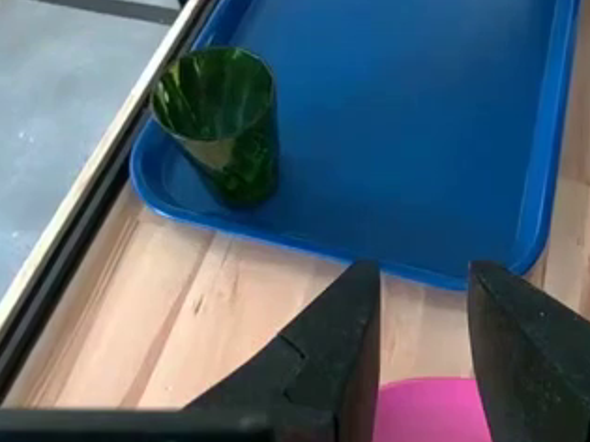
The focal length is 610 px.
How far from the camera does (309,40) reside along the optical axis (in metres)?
0.614

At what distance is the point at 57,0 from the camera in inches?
79.60

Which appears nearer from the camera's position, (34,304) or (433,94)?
(34,304)

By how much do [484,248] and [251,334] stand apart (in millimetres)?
194

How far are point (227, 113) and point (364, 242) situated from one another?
15.1cm

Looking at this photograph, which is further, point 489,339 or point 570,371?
point 489,339

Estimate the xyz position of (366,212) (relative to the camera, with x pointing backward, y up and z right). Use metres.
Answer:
(-0.507, 0.007, 0.061)

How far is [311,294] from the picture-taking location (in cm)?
48.1

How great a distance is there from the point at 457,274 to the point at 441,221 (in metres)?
0.049

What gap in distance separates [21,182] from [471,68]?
1.400 meters

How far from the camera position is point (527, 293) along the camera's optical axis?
86 millimetres

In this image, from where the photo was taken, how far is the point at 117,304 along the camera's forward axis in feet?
1.642

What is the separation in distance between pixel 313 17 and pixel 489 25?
18.4cm

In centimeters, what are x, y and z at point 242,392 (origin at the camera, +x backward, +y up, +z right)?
(-6.4, -1.7, -0.5)

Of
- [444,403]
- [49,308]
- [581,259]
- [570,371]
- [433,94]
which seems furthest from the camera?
[433,94]

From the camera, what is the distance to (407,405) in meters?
0.399

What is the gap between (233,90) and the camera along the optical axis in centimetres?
47.9

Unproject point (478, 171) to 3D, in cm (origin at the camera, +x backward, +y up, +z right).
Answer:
(-51.2, 4.3, 16.1)

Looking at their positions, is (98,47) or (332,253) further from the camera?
(98,47)

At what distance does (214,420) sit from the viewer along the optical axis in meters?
0.037

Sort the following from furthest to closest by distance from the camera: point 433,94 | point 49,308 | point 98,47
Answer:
point 98,47, point 433,94, point 49,308

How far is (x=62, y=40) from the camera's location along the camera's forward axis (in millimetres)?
1924

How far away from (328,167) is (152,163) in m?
0.152
